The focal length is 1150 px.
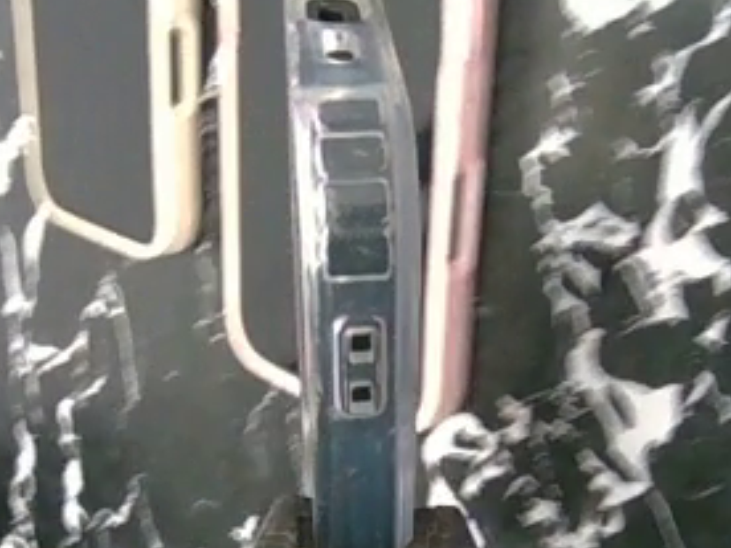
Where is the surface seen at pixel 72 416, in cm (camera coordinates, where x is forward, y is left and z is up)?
(40.6, 10.2, -5.1)

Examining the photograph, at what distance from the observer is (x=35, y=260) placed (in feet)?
1.322

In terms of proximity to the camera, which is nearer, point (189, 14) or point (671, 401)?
point (671, 401)

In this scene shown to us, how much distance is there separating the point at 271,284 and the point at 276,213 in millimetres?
19

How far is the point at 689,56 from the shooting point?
21.0 cm

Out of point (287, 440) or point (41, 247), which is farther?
point (41, 247)

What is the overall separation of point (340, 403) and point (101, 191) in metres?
0.241

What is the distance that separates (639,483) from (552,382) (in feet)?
0.094

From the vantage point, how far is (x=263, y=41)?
28.0cm

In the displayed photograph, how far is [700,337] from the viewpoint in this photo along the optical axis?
21.7 cm

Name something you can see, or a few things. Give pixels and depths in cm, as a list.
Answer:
- dark phone (348, 223): 11.0 cm

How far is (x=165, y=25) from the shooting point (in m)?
0.305

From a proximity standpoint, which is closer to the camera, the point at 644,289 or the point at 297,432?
the point at 644,289

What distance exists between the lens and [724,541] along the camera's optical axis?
0.220 meters

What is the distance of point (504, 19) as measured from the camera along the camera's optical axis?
0.239 meters

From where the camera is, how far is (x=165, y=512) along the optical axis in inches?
14.67

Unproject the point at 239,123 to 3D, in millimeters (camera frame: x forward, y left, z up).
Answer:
(293, 31, 37)

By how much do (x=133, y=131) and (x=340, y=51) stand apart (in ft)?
0.697
